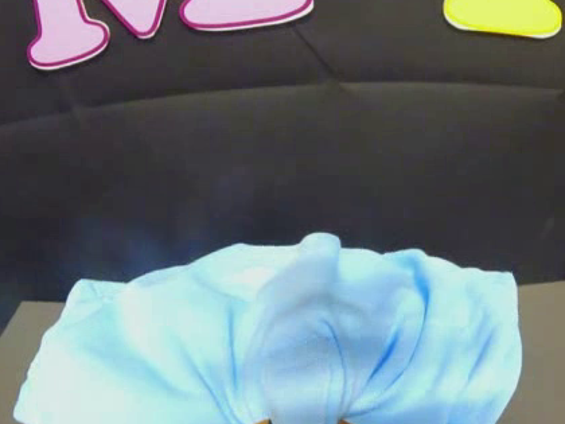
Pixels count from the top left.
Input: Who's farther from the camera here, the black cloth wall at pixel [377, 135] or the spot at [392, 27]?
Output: The black cloth wall at pixel [377, 135].
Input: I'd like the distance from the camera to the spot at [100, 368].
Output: 15.1 centimetres.
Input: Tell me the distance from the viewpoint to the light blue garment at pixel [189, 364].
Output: 15.4 centimetres.
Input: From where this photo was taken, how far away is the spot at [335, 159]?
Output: 54.8 centimetres.
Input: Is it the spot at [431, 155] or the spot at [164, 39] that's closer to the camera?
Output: The spot at [164, 39].
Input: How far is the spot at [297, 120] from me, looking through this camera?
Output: 51.9 centimetres.
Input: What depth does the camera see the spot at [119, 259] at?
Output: 65.0 centimetres.
